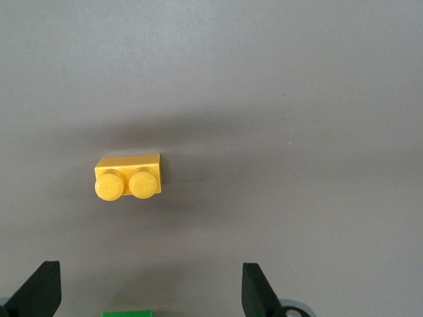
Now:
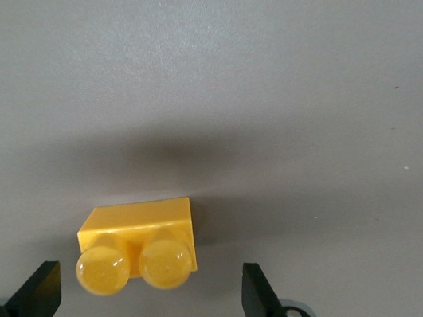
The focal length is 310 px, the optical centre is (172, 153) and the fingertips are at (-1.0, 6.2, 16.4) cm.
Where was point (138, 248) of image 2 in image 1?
[128, 178]
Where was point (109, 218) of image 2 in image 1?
[111, 162]
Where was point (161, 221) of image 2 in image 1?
[142, 164]
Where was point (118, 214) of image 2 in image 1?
[116, 160]
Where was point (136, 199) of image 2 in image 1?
[127, 153]
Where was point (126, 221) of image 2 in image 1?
[121, 163]
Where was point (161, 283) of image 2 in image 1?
[140, 195]
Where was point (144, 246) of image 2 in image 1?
[131, 176]
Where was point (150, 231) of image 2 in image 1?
[135, 168]
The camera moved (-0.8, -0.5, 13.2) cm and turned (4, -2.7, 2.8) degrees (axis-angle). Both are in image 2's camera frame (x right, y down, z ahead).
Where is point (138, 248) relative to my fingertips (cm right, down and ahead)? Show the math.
In image 1: (128, 178)
Lens distortion: small
With the camera's turn undone = (128, 178) rotated by (-4, 2.7, -2.8) degrees = (144, 202)
Disparity in y = 202 - 248 = -46 px
Pixels from centre = 202 - 153 = 49 px
Depth = (focal length · move down - pixels from centre · move ahead) / disparity = (310 · (-0.5) - 49 · 13.2) / (-46) = (-155 - 646.8) / (-46) = -801.8 / (-46) = 17.4 cm
Right of the camera = (x - centre x) · depth / focal length = (138 - 172) · 17.4 / 310 = -1.9 cm
Down from the camera = (y - centre y) · depth / focal length = (248 - 153) · 17.4 / 310 = 5.3 cm
From the fingertips = (right, down, depth) - fingertips = (-1.9, 5.3, 17.4) - (-1.0, 6.2, 16.4) = (-0.9, -0.9, 1.0) cm
Between the fingers? maybe
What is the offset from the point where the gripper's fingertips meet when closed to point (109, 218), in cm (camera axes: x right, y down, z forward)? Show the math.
In image 1: (111, 162)
Lens distortion: small
With the camera's turn undone = (111, 162) rotated by (-4, 2.7, -2.8) degrees = (127, 186)
Disparity in y = 186 - 218 = -32 px
Pixels from centre = 186 - 153 = 33 px
Depth = (focal length · move down - pixels from centre · move ahead) / disparity = (310 · (-0.5) - 33 · 13.2) / (-32) = (-155 - 435.6) / (-32) = -590.6 / (-32) = 18.5 cm
Right of the camera = (x - centre x) · depth / focal length = (109 - 172) · 18.5 / 310 = -3.8 cm
Down from the camera = (y - centre y) · depth / focal length = (218 - 153) · 18.5 / 310 = 3.9 cm
From the fingertips = (right, down, depth) - fingertips = (-3.8, 3.9, 18.5) - (-1.0, 6.2, 16.4) = (-2.8, -2.3, 2.1) cm
Between the fingers? no
